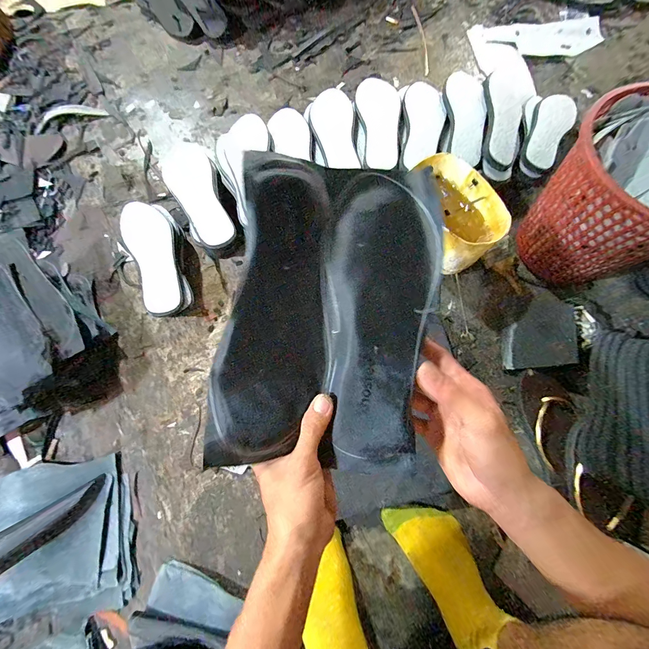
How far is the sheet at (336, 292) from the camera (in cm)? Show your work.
Endpoints: (372, 169), (326, 467)
Actual span ~ 26.8 cm
Span in the image = sqrt((372 - 326)**2 + (467 - 169)**2) = 302 px
Focal length ~ 300 px
Distance = focal length * actual span / span in the image = 300 * 26.8 / 302 = 26.6 cm
